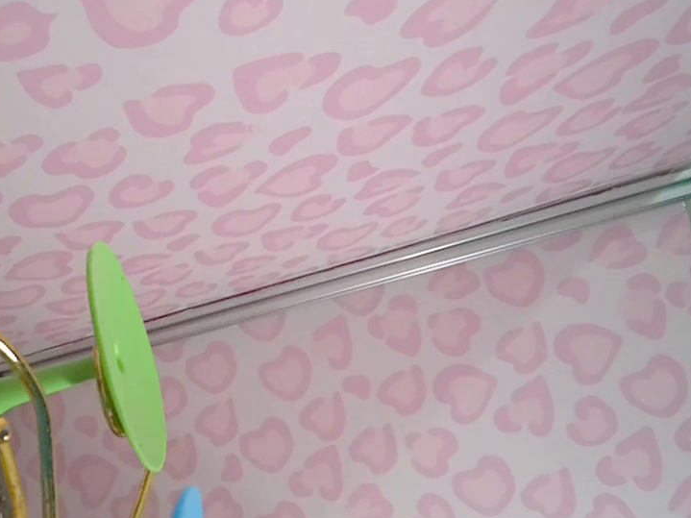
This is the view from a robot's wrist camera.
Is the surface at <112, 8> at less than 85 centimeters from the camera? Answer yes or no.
yes
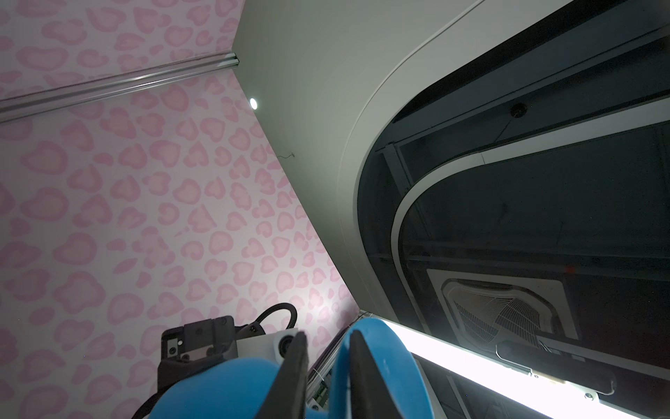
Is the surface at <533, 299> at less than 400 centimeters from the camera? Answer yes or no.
yes
